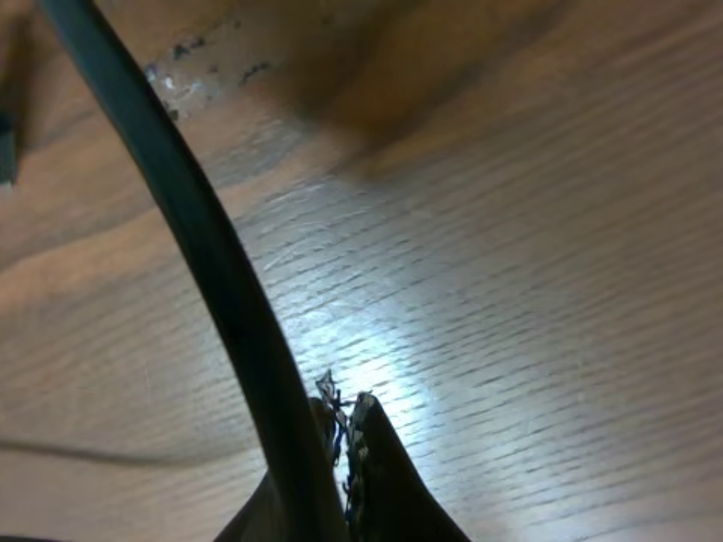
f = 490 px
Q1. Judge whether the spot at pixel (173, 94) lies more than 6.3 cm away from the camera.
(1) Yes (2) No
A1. (1)

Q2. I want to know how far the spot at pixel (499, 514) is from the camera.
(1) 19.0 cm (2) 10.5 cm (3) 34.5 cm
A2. (1)

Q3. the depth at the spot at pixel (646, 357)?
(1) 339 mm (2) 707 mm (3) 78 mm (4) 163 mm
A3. (4)

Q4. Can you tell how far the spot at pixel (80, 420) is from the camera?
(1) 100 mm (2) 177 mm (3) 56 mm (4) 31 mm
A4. (2)

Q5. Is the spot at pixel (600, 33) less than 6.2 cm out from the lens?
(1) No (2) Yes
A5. (1)

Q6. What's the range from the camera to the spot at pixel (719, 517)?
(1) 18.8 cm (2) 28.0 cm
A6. (1)

